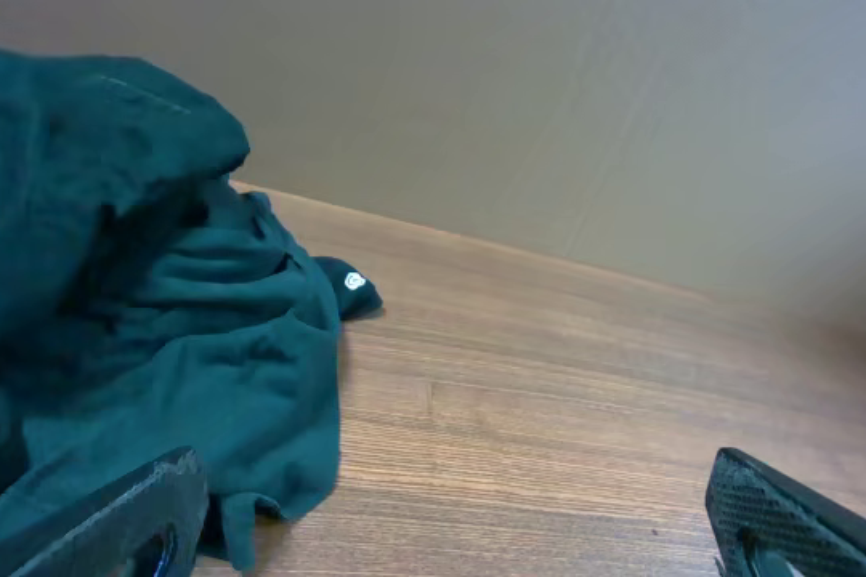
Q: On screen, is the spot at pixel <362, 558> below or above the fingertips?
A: below
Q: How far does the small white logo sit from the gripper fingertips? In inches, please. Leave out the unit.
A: 13.9
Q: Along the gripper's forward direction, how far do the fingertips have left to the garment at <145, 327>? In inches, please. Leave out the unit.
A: 6.5
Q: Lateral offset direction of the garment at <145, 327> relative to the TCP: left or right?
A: left
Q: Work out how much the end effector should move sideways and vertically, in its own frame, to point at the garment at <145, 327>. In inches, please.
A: left: 6.6, down: 2.6
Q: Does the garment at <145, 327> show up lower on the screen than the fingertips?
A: no
